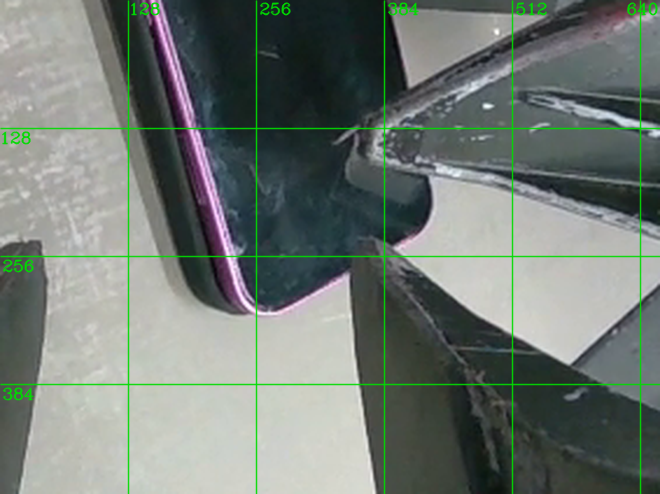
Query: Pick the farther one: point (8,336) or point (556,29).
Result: point (556,29)
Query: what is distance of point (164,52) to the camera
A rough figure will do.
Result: roughly 209 mm
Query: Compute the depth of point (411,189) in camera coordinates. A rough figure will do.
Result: roughly 272 mm
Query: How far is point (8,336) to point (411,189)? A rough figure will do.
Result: roughly 171 mm
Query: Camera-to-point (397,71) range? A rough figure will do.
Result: roughly 260 mm
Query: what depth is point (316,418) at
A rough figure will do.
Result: roughly 278 mm
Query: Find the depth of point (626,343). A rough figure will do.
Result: roughly 397 mm
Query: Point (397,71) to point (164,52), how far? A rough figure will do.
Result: roughly 77 mm
